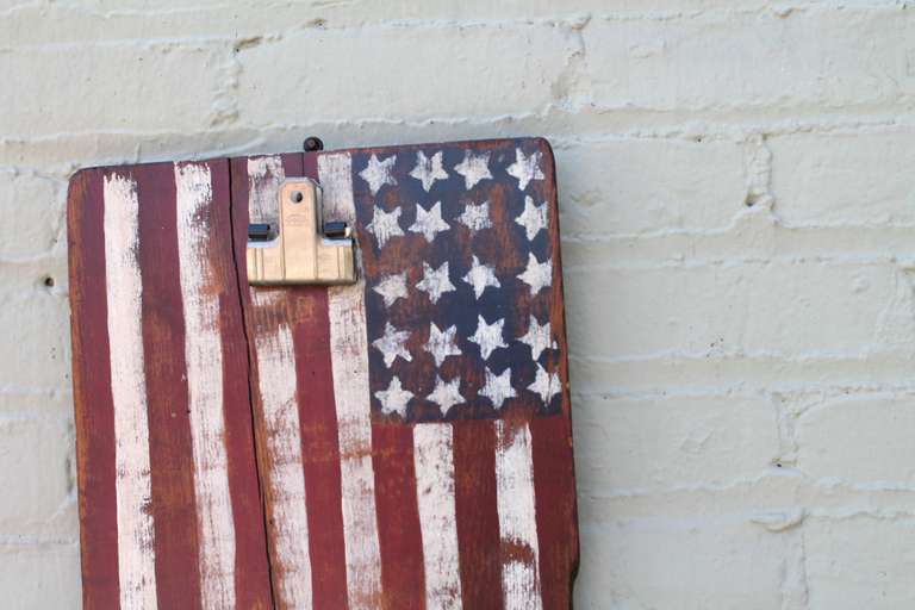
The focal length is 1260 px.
the white painted brick @ (403, 73) length	0.203 m
the metal clip width (real)	0.065 m
